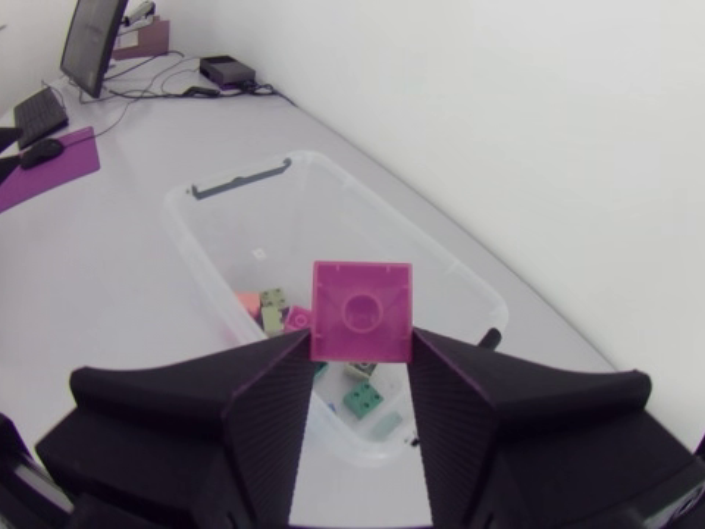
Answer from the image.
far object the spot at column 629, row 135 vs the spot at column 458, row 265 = The spot at column 629, row 135.
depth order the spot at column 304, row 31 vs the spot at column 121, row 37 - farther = The spot at column 121, row 37.
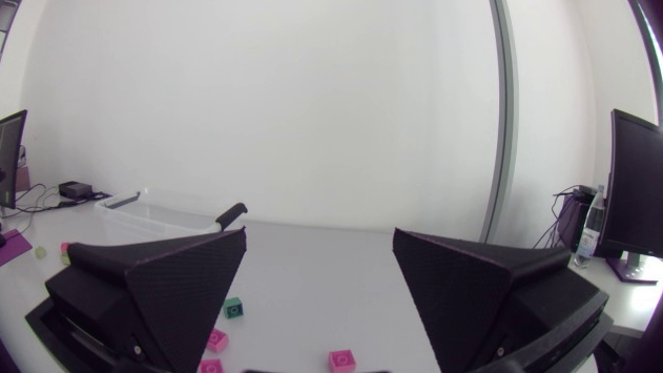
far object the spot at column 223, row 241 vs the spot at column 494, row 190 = The spot at column 494, row 190.
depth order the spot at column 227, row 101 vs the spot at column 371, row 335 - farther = The spot at column 227, row 101.
